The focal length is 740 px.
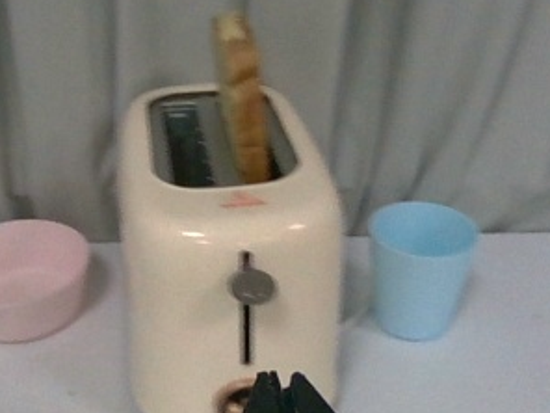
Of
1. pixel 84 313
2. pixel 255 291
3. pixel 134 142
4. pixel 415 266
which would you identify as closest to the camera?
pixel 255 291

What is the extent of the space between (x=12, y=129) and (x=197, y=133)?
17.9 centimetres

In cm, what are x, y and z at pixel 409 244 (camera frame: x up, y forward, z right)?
(-3.0, 58.5, 10.2)

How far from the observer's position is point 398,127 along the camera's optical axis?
1.997 feet

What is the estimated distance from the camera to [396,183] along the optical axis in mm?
643

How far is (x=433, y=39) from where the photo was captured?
1.862 feet

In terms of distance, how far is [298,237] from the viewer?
40.7 centimetres

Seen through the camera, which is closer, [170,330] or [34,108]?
[170,330]

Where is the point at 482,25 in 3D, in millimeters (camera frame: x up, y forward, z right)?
(133, 566, 151)

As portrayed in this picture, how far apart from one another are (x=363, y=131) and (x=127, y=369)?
26.8cm

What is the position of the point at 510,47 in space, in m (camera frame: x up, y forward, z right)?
(0.119, 0.578, 0.174)

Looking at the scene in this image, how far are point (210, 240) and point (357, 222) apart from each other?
29.4 cm

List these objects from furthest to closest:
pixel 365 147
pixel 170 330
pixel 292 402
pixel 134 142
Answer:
pixel 365 147 → pixel 134 142 → pixel 170 330 → pixel 292 402

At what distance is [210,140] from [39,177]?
18.7cm

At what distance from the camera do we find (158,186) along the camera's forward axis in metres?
0.427

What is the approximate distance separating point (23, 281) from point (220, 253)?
274 mm

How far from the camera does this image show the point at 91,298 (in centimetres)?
59.2

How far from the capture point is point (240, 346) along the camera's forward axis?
41.8 centimetres

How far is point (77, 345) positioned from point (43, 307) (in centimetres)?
3.9

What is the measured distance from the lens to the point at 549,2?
56.8 centimetres

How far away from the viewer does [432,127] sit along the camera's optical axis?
0.618 metres

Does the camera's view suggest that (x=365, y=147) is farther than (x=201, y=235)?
Yes

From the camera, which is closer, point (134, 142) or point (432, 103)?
point (134, 142)
